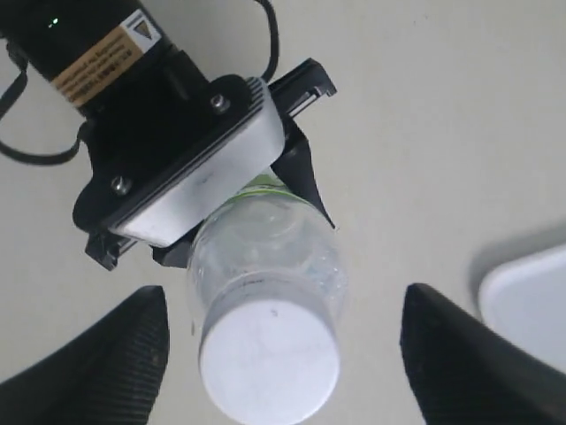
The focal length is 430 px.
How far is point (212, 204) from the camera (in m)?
0.162
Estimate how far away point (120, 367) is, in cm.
8.9
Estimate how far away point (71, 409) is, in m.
0.068
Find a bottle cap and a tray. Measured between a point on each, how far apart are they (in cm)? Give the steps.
Bottle cap: at (270, 359), depth ~ 11.6 cm
Tray: at (531, 293), depth ~ 36.7 cm
Difference in the image plane ~ 21.5 cm
Depth difference = 36.7 - 11.6 = 25.1 cm
Total distance = sqrt(difference in the image plane**2 + depth difference**2) = sqrt(21.5**2 + 25.1**2) = 33.0 cm
